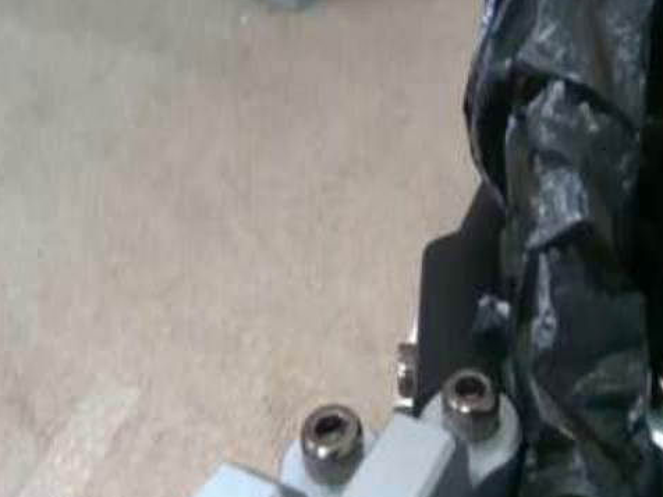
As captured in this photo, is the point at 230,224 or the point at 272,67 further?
the point at 272,67

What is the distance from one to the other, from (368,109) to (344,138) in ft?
0.106

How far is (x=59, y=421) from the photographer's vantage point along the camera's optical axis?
1.843ft

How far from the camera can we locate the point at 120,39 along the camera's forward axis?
0.777 meters

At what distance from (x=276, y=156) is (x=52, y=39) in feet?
1.077

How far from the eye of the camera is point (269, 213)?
60.6 centimetres

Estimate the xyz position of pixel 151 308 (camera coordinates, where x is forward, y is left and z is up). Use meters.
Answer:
(0.588, 0.144, -0.037)

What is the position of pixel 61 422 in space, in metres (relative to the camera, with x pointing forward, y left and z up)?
(0.559, 0.203, -0.100)

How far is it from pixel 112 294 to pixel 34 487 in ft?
0.423

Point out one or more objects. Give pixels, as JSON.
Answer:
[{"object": "folded black bag", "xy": [573, 284]}]

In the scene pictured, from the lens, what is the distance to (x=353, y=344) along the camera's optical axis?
1.705 ft

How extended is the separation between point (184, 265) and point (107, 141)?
169 millimetres

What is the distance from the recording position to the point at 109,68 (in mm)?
760

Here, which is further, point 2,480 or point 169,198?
point 169,198

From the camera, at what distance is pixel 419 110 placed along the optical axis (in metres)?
0.618

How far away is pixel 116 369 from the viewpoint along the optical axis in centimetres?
56.9

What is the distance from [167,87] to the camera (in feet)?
2.364
